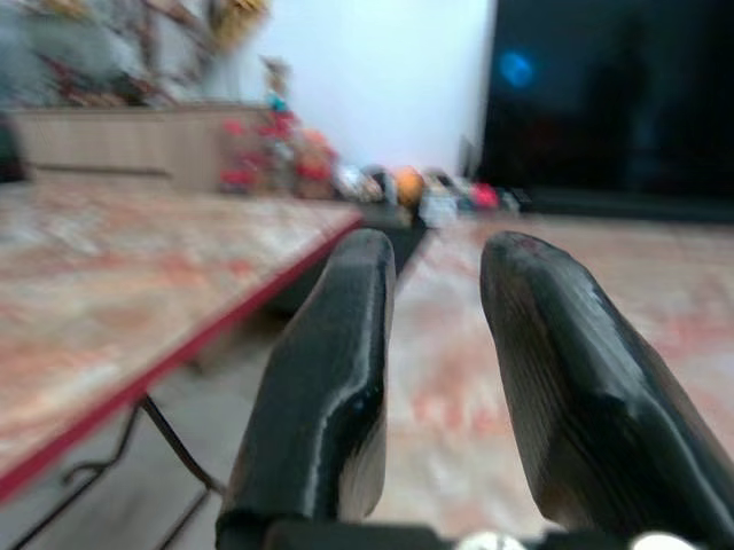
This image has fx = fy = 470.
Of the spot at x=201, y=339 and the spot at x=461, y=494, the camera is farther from the spot at x=201, y=339.
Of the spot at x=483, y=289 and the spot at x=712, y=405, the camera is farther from the spot at x=712, y=405.
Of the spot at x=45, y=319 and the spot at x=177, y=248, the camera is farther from the spot at x=177, y=248.
